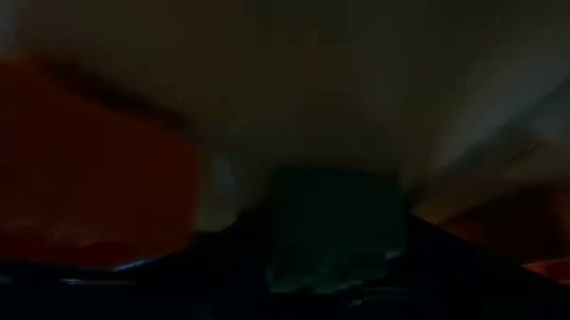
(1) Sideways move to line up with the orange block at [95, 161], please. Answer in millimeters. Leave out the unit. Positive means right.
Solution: -41
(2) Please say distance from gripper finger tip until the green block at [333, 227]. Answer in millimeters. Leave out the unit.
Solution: 39
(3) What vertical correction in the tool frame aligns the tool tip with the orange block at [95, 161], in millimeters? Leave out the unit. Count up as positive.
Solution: +41
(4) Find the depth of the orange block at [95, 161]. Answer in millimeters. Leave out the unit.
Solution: 45
